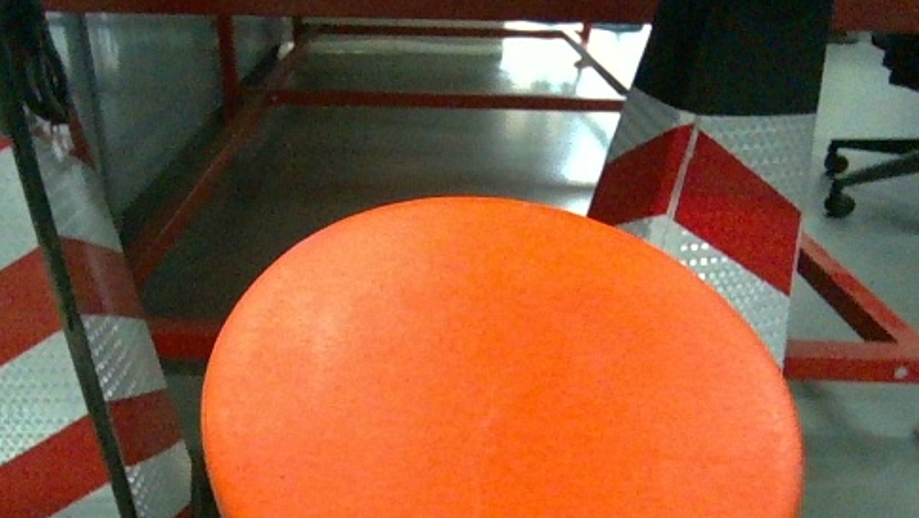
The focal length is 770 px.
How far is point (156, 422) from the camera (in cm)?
68.7
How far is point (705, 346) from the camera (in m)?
0.065
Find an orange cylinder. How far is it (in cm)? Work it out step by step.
Position in the image: (501, 492)
Endpoints: (215, 494), (802, 494)
Span in pixels = 802 − 215 = 587 px
Physical span ≈ 4.7 cm
Depth = focal length × physical span ÷ span in pixels = 770 × 4.7 ÷ 587 = 6.2 cm
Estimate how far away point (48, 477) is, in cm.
60.0
